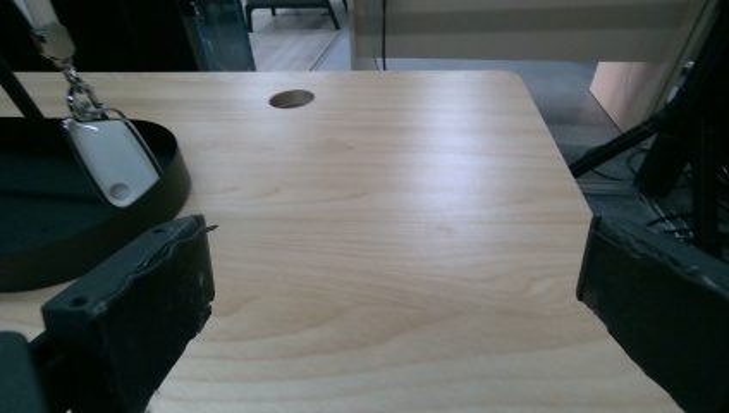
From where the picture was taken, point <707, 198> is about 101.1 cm away.
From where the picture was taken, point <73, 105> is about 22.8 cm away.
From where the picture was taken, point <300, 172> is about 29.1 cm away.
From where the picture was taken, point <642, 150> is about 139.5 cm away.
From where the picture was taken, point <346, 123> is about 35.2 cm away.
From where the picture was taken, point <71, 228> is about 25.0 cm away.
